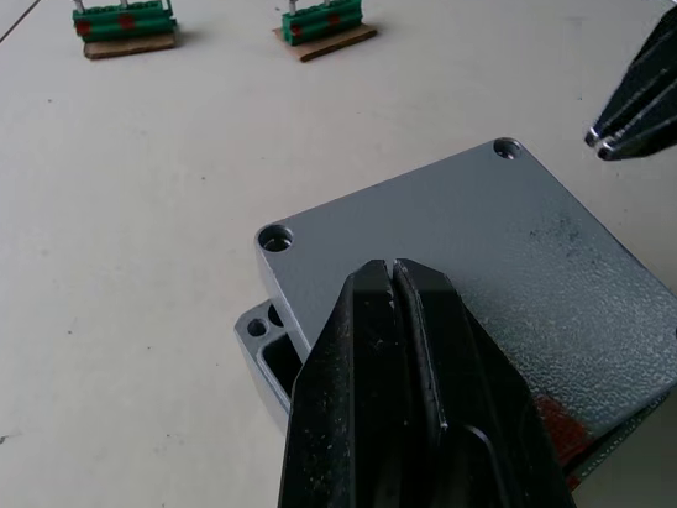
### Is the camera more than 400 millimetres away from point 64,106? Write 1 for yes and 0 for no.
0

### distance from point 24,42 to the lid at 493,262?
266 millimetres

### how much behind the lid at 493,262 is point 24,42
133 millimetres

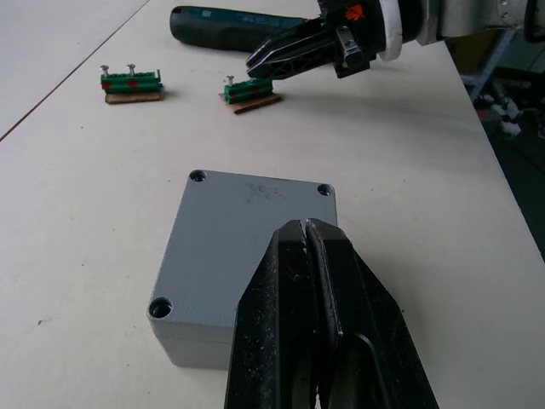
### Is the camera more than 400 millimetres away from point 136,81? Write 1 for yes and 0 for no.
0

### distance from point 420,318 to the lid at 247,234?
113 millimetres

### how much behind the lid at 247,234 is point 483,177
122 millimetres

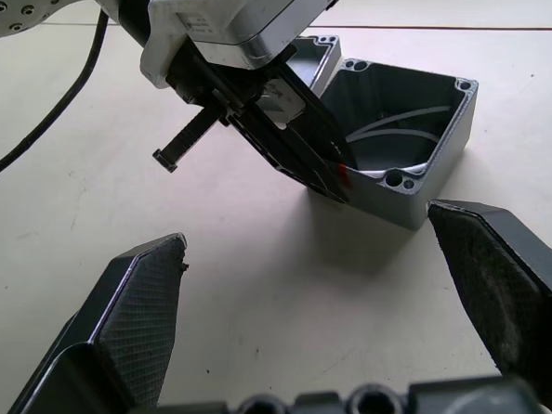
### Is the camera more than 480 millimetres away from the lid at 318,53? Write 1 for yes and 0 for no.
0

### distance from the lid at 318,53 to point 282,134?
90 millimetres

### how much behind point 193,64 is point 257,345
28 millimetres

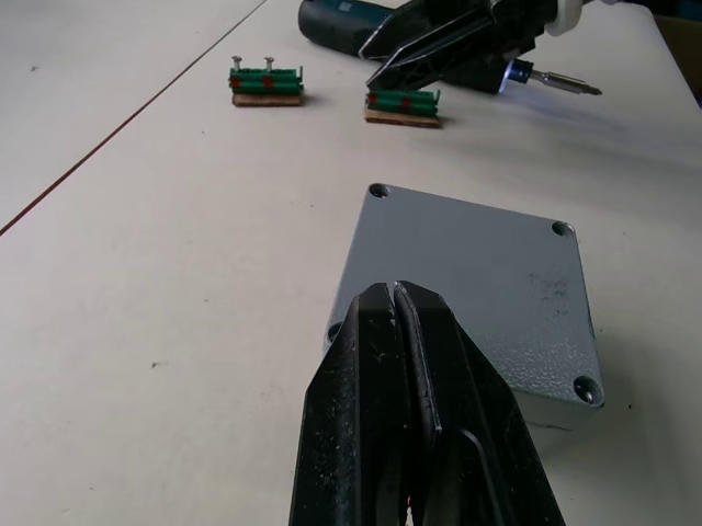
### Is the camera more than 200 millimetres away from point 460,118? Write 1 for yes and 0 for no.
1

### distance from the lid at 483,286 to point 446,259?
14 millimetres

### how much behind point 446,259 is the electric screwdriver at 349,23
190 millimetres

